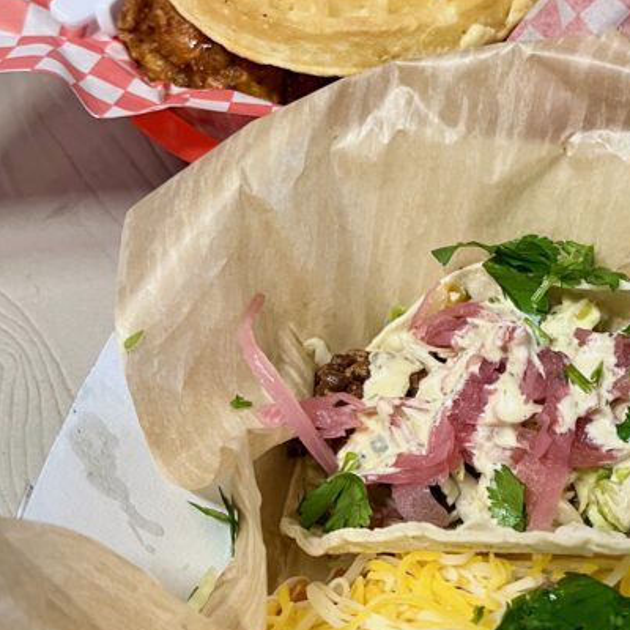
Query: At what distance from the camera does the fried chicken piece at (194,51) appear in cm? Number only.
Result: 47.3
